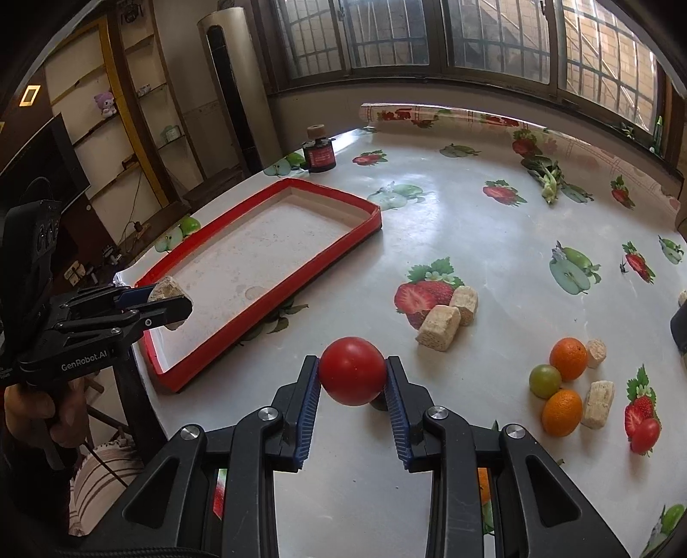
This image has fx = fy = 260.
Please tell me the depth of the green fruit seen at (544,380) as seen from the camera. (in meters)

~0.150 meters

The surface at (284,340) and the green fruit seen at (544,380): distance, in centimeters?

~22.1 centimeters

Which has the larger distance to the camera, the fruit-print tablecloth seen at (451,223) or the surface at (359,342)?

The fruit-print tablecloth seen at (451,223)

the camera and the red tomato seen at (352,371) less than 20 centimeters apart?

Yes

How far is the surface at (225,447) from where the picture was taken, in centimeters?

~6.1 centimeters

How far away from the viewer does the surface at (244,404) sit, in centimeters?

~19.4 centimeters

